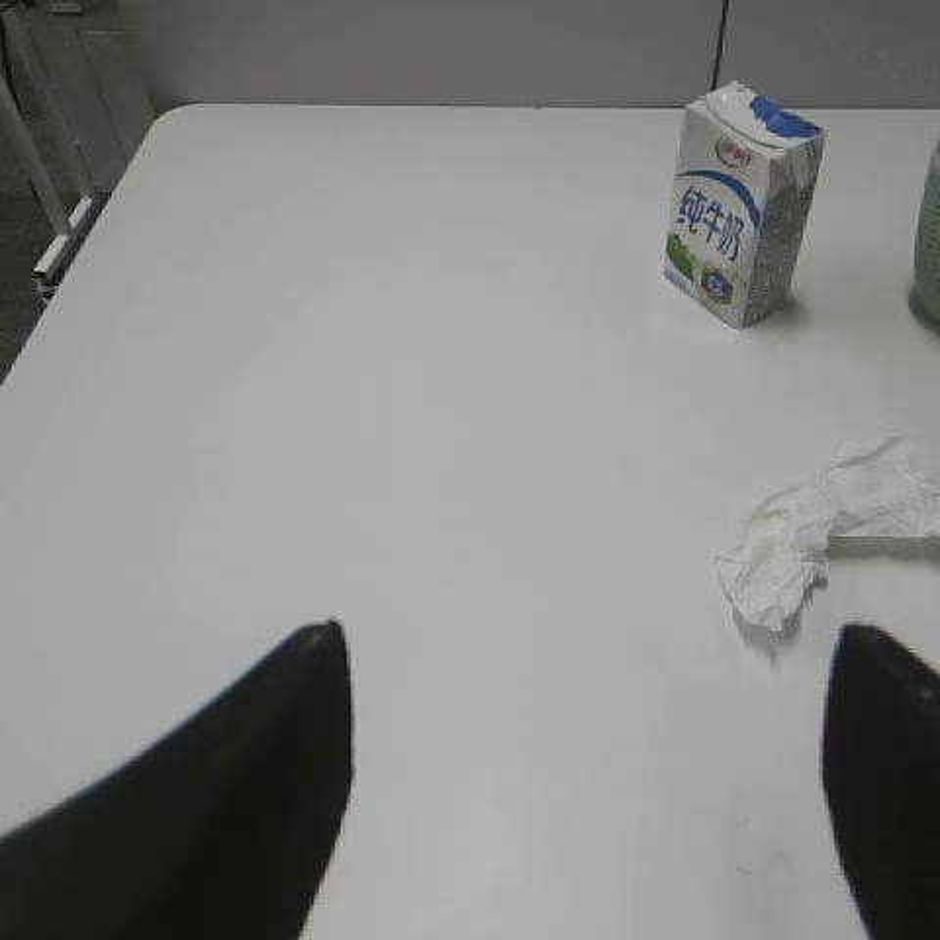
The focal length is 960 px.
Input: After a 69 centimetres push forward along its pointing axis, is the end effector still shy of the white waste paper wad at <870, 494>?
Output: no
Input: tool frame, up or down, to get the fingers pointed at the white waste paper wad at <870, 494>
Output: down
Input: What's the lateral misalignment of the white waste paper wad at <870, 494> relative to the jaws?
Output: 12.9 centimetres right
